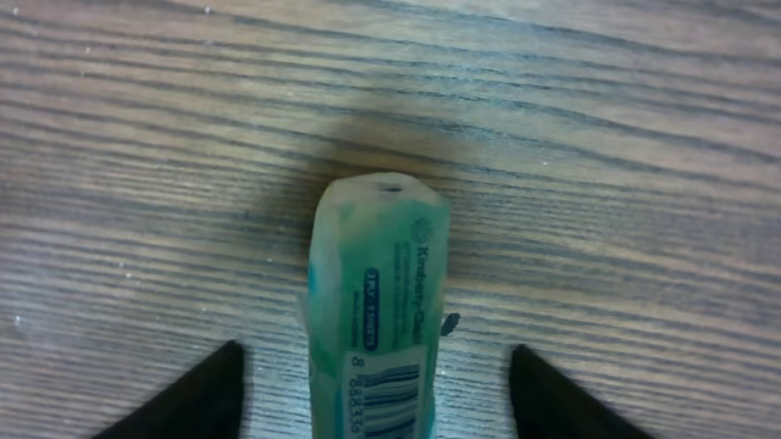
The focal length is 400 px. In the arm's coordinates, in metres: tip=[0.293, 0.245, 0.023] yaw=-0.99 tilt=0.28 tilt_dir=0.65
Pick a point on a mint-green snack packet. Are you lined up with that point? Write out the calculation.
Mint-green snack packet: at (372, 300)
Where the gripper would land: (386, 362)
Error right in the picture ~ -0.002 m
Error up in the picture ~ 0.022 m
Picture right, in the arm's axes = (cos(yaw), sin(yaw)) = (cos(-0.99), sin(-0.99)) = (0.549, -0.836)
Picture up, in the arm's axes = (-sin(yaw), cos(yaw)) = (0.836, 0.549)
Move = error right * picture right + error up * picture up = -0.002 * (0.549, -0.836) + 0.022 * (0.836, 0.549) = (0.017, 0.014) m
Goal = tip + move = (0.293, 0.245) + (0.017, 0.014) = (0.310, 0.259) m
Distance to move = sqrt(0.017**2 + 0.014**2) = 0.022 m
Lined up (within 0.02 m)? 0.022 >= 0.02, so no
